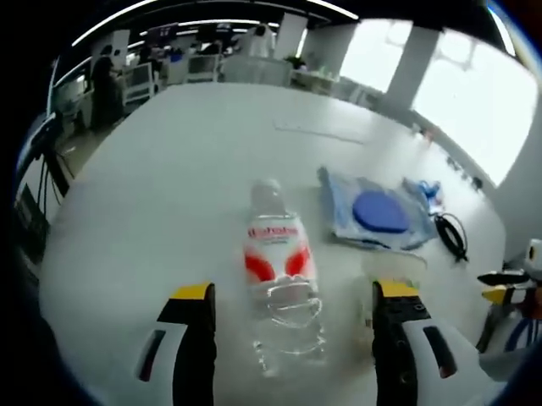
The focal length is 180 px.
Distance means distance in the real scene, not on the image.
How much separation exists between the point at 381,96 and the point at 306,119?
9.485ft

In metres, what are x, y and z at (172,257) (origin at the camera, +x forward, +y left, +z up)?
(0.144, 0.114, -0.048)

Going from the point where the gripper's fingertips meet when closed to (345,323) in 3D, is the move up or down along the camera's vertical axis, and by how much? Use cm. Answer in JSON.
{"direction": "down", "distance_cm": 5.9}

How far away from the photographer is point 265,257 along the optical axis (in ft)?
0.370

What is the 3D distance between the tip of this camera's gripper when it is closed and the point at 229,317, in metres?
0.062

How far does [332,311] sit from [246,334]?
82 mm

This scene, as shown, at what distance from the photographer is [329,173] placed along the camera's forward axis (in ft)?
0.772

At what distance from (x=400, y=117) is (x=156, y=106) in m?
3.024

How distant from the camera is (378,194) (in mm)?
270

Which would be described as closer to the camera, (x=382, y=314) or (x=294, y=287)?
(x=382, y=314)

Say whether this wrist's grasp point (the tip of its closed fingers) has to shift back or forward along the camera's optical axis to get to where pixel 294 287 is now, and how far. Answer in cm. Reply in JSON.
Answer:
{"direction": "back", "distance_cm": 2.0}

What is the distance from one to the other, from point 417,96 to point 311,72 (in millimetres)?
1897

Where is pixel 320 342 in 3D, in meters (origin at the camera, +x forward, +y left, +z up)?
(0.125, -0.028, -0.118)

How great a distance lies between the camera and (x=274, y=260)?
11.2cm

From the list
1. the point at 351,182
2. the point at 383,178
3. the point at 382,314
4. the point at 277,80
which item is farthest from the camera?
the point at 277,80

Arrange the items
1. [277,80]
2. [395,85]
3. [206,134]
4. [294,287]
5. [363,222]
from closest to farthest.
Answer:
[294,287]
[363,222]
[206,134]
[277,80]
[395,85]

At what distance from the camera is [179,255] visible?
14.9cm

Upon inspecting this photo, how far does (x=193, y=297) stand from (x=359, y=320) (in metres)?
0.151

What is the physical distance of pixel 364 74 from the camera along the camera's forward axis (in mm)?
2615

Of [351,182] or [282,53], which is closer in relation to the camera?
[351,182]

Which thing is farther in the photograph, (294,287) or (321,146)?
(321,146)

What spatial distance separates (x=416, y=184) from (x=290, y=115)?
1.233 ft

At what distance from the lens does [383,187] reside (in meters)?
0.288

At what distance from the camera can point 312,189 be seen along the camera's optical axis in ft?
0.848

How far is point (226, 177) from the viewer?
23.6 cm

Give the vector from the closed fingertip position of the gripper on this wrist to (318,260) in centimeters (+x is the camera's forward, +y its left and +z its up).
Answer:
(5.9, -3.4, -0.4)

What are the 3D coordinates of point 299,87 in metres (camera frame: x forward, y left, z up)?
(3.260, -0.227, 2.613)
